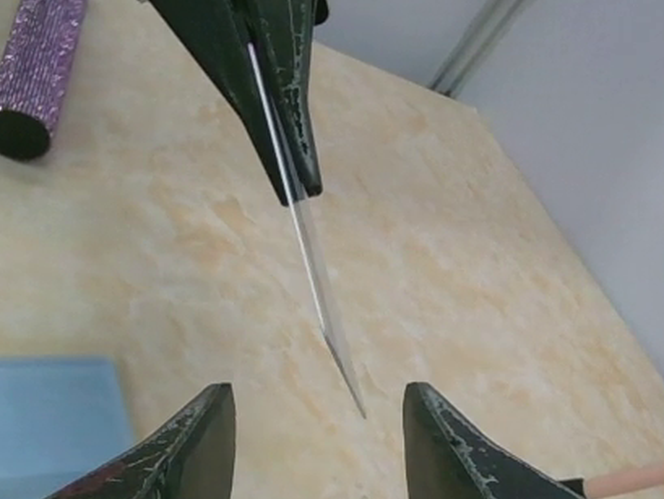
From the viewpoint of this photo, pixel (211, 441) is 4.5 in away.
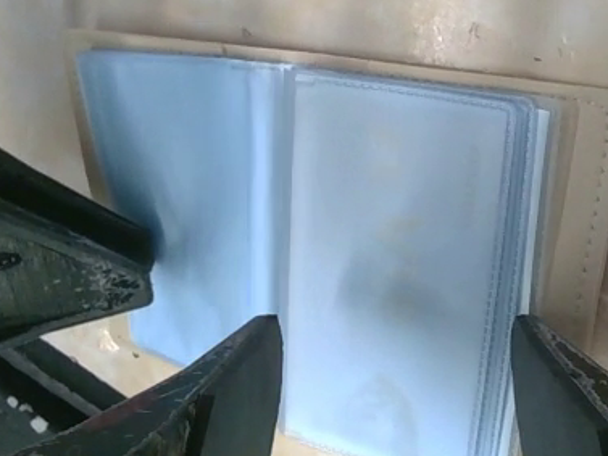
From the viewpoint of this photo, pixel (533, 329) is 5.0 in away.
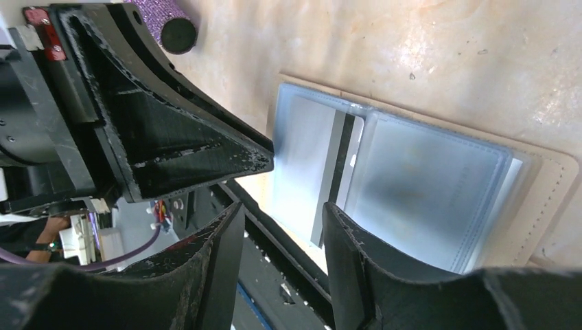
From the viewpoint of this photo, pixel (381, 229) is 6.0 in away.
